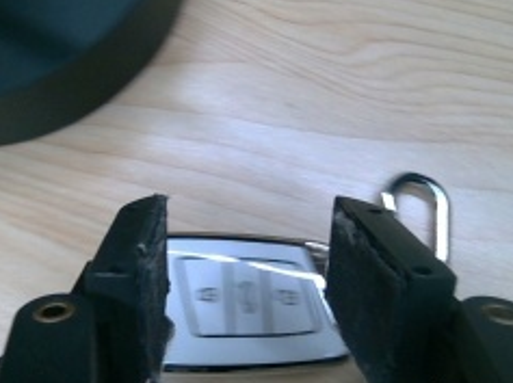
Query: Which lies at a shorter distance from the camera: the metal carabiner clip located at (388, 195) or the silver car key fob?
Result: the silver car key fob
